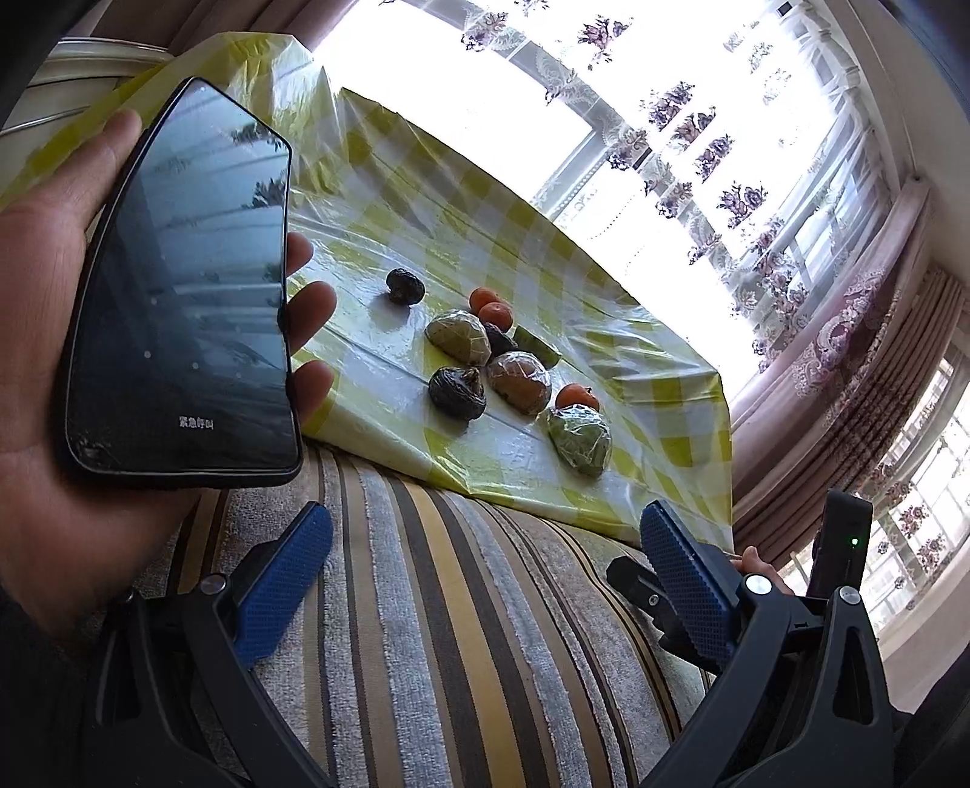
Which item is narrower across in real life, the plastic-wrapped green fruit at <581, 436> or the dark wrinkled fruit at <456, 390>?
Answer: dark wrinkled fruit
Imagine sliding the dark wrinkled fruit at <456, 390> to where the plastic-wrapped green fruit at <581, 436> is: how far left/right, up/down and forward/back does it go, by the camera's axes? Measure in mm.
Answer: right 95, then down 35, then forward 65
